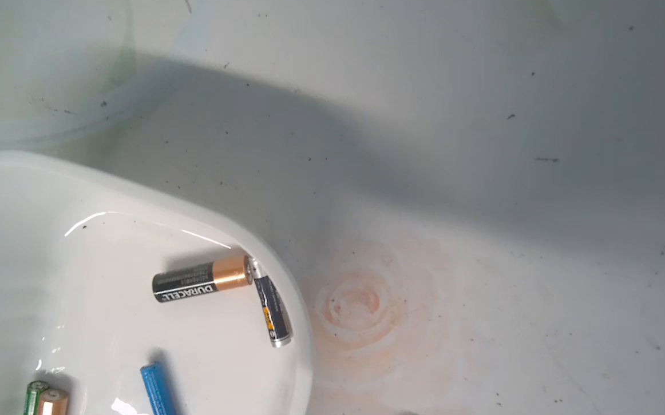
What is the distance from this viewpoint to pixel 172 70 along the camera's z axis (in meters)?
0.195

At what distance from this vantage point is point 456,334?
0.187m

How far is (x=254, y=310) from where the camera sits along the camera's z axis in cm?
18.8

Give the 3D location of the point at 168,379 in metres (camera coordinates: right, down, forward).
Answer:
(-0.089, 0.087, 0.188)

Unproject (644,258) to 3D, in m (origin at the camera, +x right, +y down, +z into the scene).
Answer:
(0.131, 0.022, 0.187)

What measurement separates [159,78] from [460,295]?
0.586 feet

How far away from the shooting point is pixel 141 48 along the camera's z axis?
196mm

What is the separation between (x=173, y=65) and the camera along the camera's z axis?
0.639 feet

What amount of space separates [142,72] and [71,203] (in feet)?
0.249

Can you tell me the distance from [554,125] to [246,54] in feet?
0.464

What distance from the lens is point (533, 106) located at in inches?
7.47

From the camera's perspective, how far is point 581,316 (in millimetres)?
186

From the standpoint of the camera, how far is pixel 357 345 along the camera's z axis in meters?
0.188

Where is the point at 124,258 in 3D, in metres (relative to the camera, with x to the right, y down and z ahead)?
(-0.112, 0.026, 0.191)

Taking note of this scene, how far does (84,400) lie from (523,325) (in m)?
0.232

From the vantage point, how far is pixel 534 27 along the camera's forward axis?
0.191 m

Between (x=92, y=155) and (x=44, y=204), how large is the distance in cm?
3.5

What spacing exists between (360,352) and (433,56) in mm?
132
